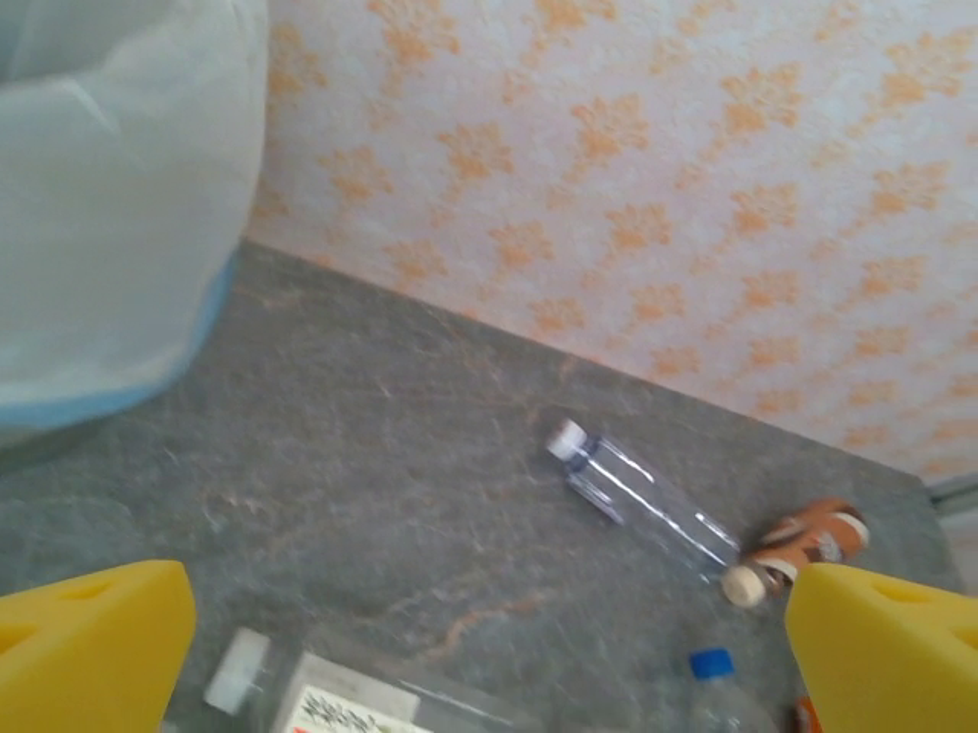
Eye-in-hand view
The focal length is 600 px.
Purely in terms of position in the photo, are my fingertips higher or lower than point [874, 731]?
The fingertips are higher in the photo.
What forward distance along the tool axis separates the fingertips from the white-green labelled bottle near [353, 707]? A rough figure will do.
The white-green labelled bottle near [353, 707]: 6 in.
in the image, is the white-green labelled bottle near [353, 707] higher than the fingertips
No.
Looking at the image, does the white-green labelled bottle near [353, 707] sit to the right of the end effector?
no
